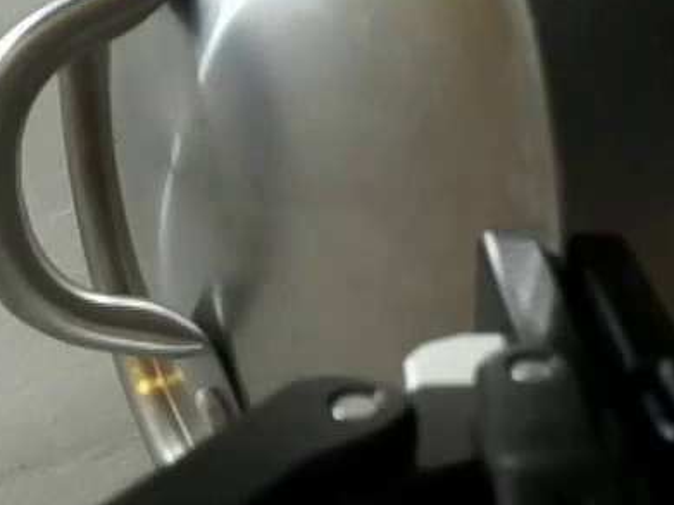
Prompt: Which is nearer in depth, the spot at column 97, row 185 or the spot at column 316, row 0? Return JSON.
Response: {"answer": "spot at column 316, row 0"}

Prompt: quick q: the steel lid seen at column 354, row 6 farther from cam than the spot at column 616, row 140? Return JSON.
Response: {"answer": false}

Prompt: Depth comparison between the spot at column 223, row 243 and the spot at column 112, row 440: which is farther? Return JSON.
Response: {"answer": "spot at column 112, row 440"}

